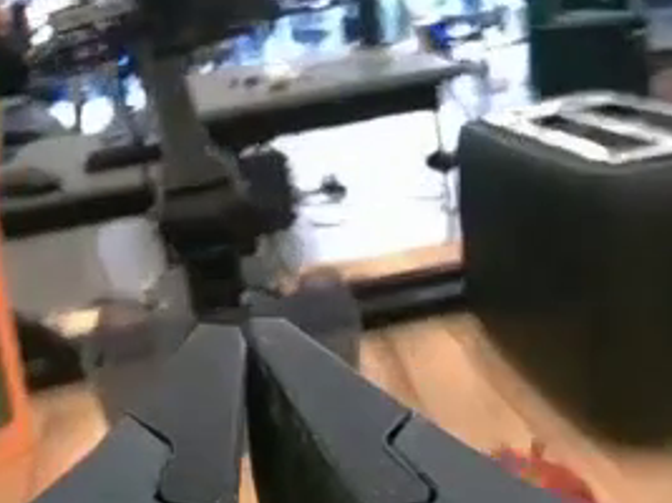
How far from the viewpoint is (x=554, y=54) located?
5.173 metres

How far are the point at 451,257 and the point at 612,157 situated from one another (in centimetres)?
35.1

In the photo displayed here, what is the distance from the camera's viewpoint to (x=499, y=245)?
638 millimetres

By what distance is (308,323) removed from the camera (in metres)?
0.667

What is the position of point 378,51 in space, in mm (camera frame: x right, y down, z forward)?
(69, -351, 1456)

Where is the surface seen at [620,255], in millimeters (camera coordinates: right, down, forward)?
(155, 1, 500)

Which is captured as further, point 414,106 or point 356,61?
point 356,61

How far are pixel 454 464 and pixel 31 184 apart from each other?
1.194m

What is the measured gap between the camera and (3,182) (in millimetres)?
1177

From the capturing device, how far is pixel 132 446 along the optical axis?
0.068 m

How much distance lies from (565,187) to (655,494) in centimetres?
17.8

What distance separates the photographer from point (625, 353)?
519 mm

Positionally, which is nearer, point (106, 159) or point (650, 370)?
point (650, 370)

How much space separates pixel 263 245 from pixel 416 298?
0.145m

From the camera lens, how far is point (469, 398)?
2.036 feet

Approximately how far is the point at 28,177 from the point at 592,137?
882 mm

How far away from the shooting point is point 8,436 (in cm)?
58.6

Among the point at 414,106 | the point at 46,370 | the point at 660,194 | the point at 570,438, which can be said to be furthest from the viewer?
the point at 414,106

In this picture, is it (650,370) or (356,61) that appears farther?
(356,61)

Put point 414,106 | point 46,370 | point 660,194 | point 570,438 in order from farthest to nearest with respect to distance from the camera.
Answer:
1. point 414,106
2. point 46,370
3. point 570,438
4. point 660,194

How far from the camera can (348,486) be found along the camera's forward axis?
6.8cm

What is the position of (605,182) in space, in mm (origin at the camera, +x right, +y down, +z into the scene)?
(147, -40, 495)

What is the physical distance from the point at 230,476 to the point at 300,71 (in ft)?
4.263
